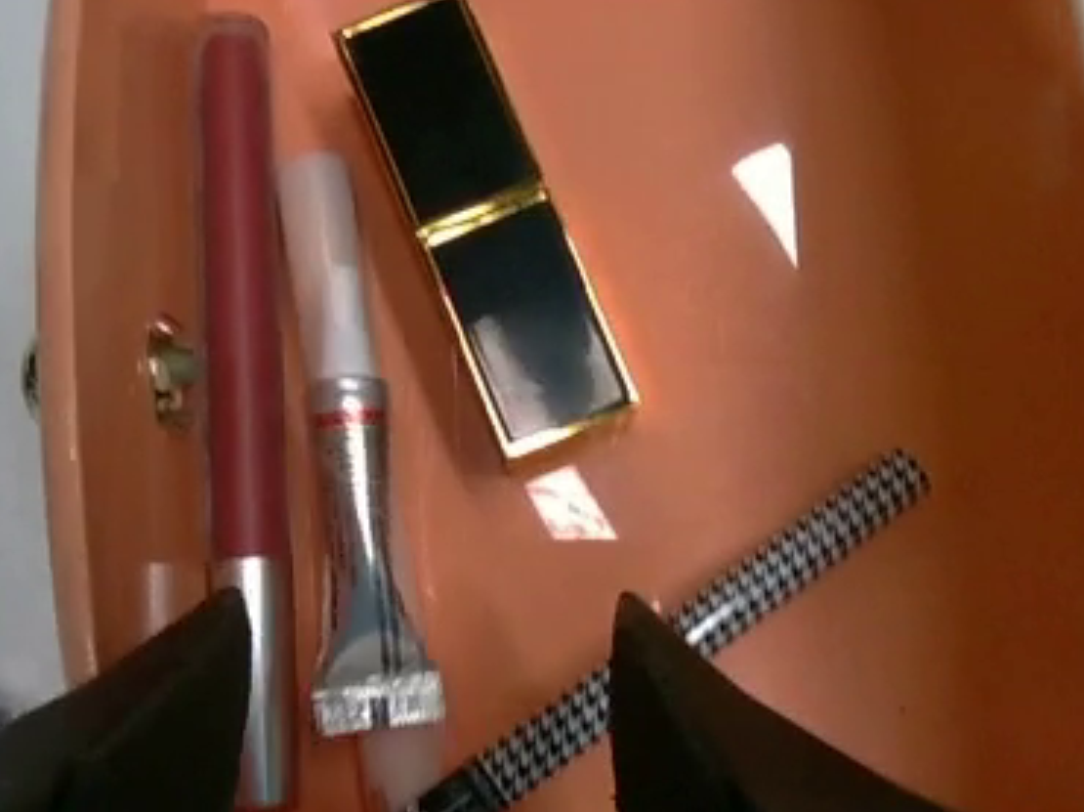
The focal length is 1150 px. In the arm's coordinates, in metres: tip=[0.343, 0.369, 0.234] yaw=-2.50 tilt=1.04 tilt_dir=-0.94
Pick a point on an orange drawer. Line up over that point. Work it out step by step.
Orange drawer: pixel (944, 356)
Going straight down, the gripper lands at: (433, 627)
Error right in the picture ~ 0.084 m
Error up in the picture ~ 0.045 m
Picture right, in the arm's axes = (cos(yaw), sin(yaw)) = (cos(-2.50), sin(-2.50)) = (-0.801, -0.598)
Picture up, in the arm's axes = (-sin(yaw), cos(yaw)) = (0.598, -0.801)
Move = error right * picture right + error up * picture up = 0.084 * (-0.801, -0.598) + 0.045 * (0.598, -0.801) = (-0.040, -0.086) m
Target = tip + move = (0.343, 0.369) + (-0.040, -0.086) = (0.303, 0.283) m
Length of the move = sqrt((-0.040)**2 + (-0.086)**2) = 0.095 m
Lined up already (within 0.02 m)? 0.095 >= 0.02, so no
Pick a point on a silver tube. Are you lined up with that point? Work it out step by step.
Silver tube: pixel (350, 561)
Going straight down, the gripper lands at: (433, 627)
Error right in the picture ~ -0.014 m
Error up in the picture ~ 0.010 m
Picture right, in the arm's axes = (cos(yaw), sin(yaw)) = (cos(-2.50), sin(-2.50)) = (-0.801, -0.598)
Picture up, in the arm's axes = (-sin(yaw), cos(yaw)) = (0.598, -0.801)
Move = error right * picture right + error up * picture up = -0.014 * (-0.801, -0.598) + 0.010 * (0.598, -0.801) = (0.017, 0.000) m
Target = tip + move = (0.343, 0.369) + (0.017, 0.000) = (0.360, 0.369) m
Length of the move = sqrt(0.017**2 + 0.000**2) = 0.017 m
Lined up (within 0.02 m)? 0.017 < 0.02, so yes
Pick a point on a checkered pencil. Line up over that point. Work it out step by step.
Checkered pencil: pixel (769, 561)
Going straight down, the gripper lands at: (433, 627)
Error right in the picture ~ 0.053 m
Error up in the picture ~ 0.011 m
Picture right, in the arm's axes = (cos(yaw), sin(yaw)) = (cos(-2.50), sin(-2.50)) = (-0.801, -0.598)
Picture up, in the arm's axes = (-sin(yaw), cos(yaw)) = (0.598, -0.801)
Move = error right * picture right + error up * picture up = 0.053 * (-0.801, -0.598) + 0.011 * (0.598, -0.801) = (-0.036, -0.041) m
Target = tip + move = (0.343, 0.369) + (-0.036, -0.041) = (0.307, 0.328) m
Length of the move = sqrt((-0.036)**2 + (-0.041)**2) = 0.055 m
Lined up already (within 0.02 m)? 0.055 >= 0.02, so no
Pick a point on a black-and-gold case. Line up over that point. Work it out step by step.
Black-and-gold case: pixel (487, 224)
Going straight down, the gripper lands at: (433, 627)
Error right in the picture ~ 0.008 m
Error up in the picture ~ 0.060 m
Picture right, in the arm's axes = (cos(yaw), sin(yaw)) = (cos(-2.50), sin(-2.50)) = (-0.801, -0.598)
Picture up, in the arm's axes = (-sin(yaw), cos(yaw)) = (0.598, -0.801)
Move = error right * picture right + error up * picture up = 0.008 * (-0.801, -0.598) + 0.060 * (0.598, -0.801) = (0.029, -0.053) m
Target = tip + move = (0.343, 0.369) + (0.029, -0.053) = (0.372, 0.316) m
Length of the move = sqrt(0.029**2 + (-0.053)**2) = 0.060 m
Lined up already (within 0.02 m)? 0.060 >= 0.02, so no
